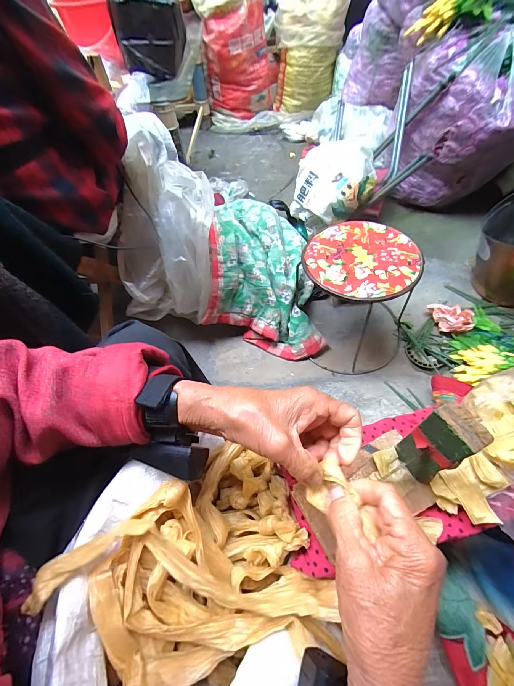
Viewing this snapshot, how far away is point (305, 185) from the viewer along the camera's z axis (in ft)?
3.52

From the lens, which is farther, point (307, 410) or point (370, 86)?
point (370, 86)

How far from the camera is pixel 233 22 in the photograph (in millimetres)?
1344

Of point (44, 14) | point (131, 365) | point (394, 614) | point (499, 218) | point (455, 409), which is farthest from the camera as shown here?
point (499, 218)

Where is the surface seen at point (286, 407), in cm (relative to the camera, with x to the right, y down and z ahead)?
(2.4, 5.3, 24.6)

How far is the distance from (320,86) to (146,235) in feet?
4.48

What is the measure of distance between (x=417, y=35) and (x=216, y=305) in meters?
1.10

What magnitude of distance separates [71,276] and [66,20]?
0.94 metres

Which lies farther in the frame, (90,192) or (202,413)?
(90,192)

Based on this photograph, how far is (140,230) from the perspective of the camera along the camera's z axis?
87.3 cm

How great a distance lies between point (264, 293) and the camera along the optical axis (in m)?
0.88

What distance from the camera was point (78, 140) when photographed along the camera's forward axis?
0.62m

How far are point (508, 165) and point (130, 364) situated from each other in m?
1.46

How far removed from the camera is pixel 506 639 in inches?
15.25

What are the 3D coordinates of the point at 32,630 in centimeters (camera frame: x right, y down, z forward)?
(-19.9, 25.5, 26.9)

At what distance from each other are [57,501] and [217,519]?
173 mm

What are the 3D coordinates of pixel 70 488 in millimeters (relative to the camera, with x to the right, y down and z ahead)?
(-204, 159, 330)

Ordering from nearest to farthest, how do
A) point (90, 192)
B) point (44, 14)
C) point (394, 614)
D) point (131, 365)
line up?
point (394, 614) → point (131, 365) → point (44, 14) → point (90, 192)

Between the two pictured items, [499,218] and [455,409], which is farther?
[499,218]

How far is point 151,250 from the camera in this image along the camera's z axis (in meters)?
0.92

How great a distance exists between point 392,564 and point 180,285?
0.77 m

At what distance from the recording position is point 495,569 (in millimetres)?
388

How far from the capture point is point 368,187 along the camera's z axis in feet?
3.47
